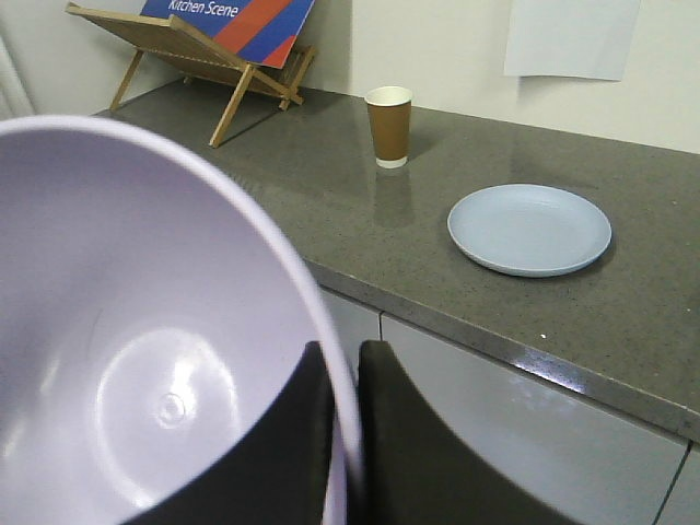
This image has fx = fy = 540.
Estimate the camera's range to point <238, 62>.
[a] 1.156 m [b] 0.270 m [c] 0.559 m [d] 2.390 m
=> a
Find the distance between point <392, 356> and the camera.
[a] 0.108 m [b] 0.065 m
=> a
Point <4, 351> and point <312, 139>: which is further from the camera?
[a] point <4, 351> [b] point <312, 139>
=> b
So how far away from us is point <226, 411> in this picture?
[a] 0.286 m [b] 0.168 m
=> b
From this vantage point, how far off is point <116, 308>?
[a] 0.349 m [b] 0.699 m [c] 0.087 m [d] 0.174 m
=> d
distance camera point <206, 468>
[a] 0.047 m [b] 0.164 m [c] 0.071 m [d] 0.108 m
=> b
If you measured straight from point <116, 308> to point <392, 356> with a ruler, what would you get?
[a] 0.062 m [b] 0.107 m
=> b
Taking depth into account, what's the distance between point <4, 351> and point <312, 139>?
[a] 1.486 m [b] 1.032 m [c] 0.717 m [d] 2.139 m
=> b
